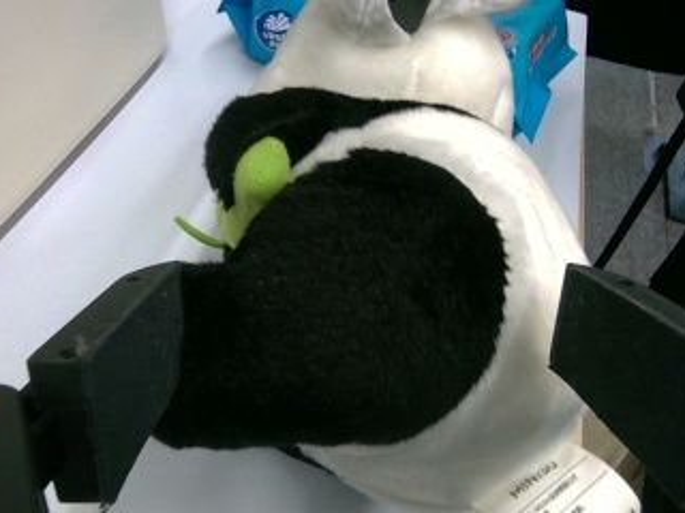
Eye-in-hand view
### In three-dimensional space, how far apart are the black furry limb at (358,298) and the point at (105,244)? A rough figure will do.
0.19 m

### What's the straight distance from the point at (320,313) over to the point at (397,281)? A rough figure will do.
0.02 m

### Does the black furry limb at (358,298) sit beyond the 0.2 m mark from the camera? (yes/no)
no

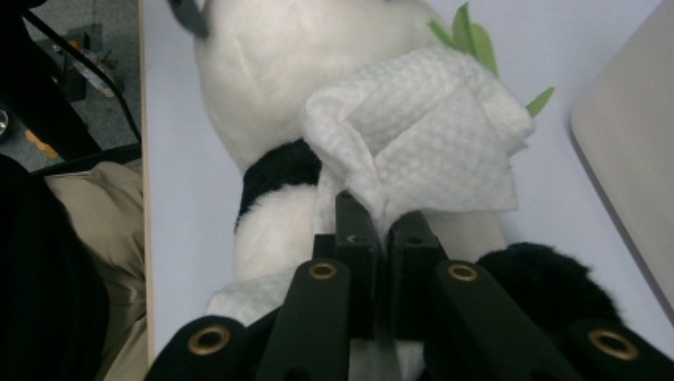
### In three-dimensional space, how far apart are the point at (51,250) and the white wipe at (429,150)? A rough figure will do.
0.35 m

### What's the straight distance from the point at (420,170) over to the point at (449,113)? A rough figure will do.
0.02 m

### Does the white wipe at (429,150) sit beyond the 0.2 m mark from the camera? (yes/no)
no

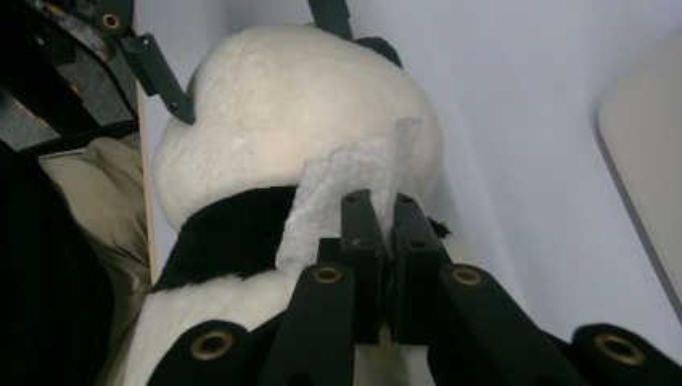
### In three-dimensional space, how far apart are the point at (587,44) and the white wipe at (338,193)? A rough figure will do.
0.28 m

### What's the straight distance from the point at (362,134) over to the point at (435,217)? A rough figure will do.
0.13 m

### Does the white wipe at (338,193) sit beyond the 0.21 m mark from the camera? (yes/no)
no

